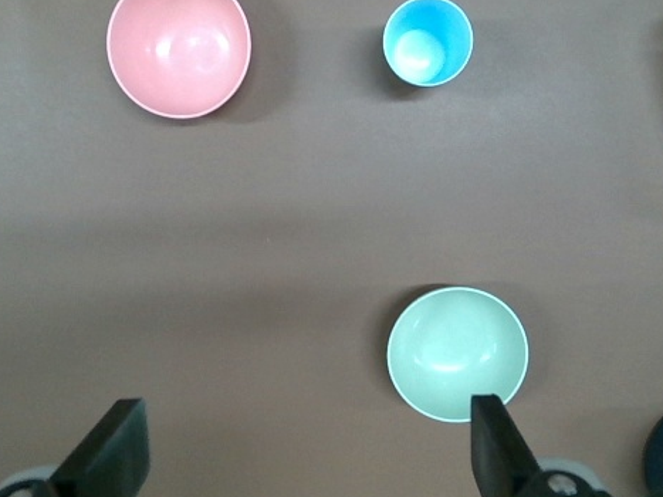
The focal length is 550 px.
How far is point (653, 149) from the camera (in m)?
0.551
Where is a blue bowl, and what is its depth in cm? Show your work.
Pixel: (426, 43)
Opposite edges: (384, 41), (472, 41)
Span in the image = 472 - 384 = 88 px
Physical span ≈ 8.2 cm
Depth = focal length × physical span / span in the image = 550 × 8.2 / 88 = 51.2 cm
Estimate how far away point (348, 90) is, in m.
0.555
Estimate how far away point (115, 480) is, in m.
0.128
